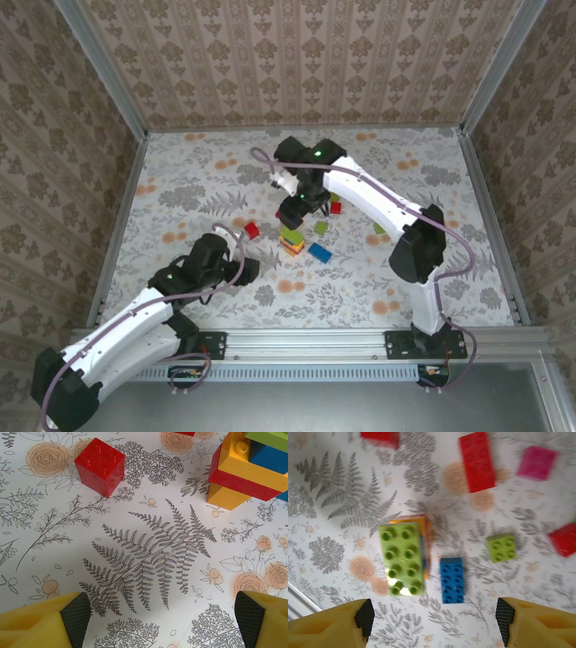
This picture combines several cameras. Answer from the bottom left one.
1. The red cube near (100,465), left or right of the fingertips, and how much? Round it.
5 cm to the left.
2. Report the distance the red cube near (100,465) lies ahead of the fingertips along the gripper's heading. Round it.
10 cm.
